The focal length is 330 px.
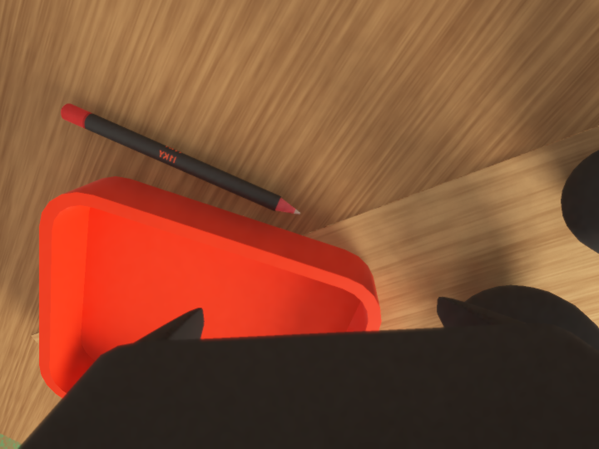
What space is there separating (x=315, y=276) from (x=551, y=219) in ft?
0.40

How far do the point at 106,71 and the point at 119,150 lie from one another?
37mm

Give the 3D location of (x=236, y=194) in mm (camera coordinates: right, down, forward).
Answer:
(-33, -16, 177)

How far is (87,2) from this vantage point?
0.15m

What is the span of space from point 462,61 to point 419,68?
18 mm

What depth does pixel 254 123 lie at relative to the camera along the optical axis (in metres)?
0.16

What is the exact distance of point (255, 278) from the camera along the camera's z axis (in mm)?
192

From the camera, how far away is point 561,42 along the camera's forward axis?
139 millimetres

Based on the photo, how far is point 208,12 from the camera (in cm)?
14.6

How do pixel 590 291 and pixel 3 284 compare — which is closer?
pixel 590 291

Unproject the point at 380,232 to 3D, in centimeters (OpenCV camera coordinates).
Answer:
(4.3, 0.4, 17.7)

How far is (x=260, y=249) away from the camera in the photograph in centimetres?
15.4

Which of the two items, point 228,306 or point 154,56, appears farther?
point 228,306

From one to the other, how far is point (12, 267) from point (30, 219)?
4.0 cm

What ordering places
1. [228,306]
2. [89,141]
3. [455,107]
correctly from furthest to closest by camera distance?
[228,306] → [89,141] → [455,107]

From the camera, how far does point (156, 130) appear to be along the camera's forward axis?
0.17 metres

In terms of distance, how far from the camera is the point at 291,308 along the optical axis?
19.7cm
